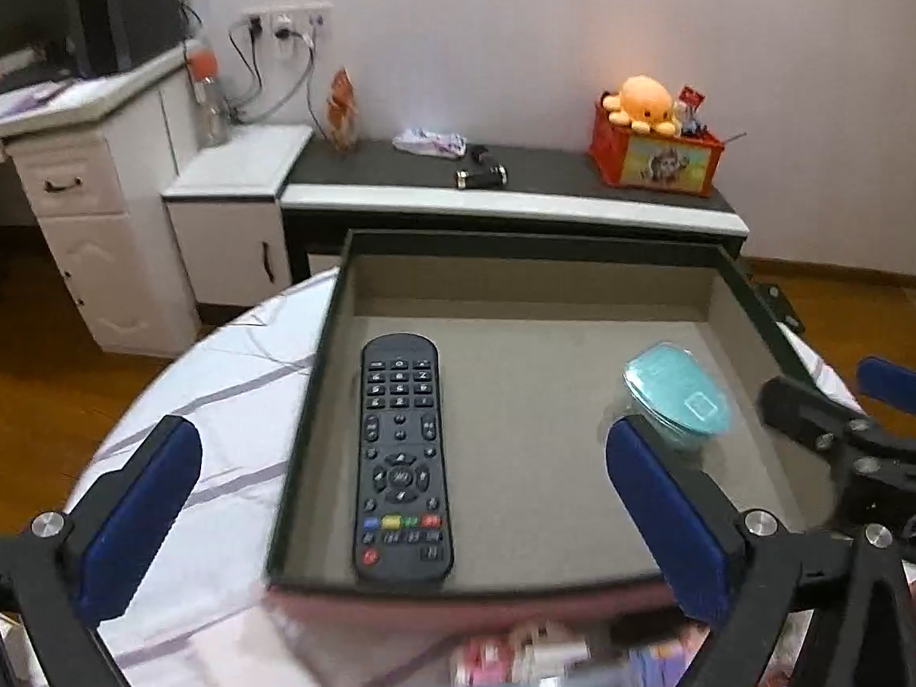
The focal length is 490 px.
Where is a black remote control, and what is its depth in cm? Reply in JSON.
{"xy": [400, 527], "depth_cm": 20.2}
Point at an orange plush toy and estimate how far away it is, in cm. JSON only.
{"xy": [642, 104], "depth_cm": 104.5}
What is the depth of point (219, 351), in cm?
31.5
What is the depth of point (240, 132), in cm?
132.6
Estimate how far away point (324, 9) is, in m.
1.15
